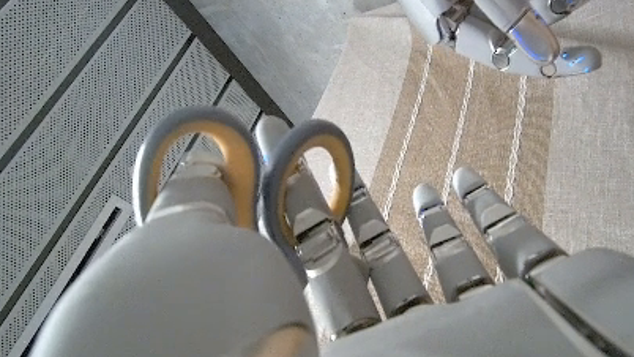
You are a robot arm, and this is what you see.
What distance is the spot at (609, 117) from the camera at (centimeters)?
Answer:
About 51.4 cm.
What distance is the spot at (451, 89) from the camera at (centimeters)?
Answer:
About 73.8 cm.
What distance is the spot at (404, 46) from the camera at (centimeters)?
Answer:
About 90.2 cm.
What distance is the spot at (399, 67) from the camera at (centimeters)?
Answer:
About 86.7 cm.
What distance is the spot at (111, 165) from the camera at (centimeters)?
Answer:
About 124.2 cm.
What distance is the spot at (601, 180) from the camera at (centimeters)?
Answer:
About 47.4 cm.
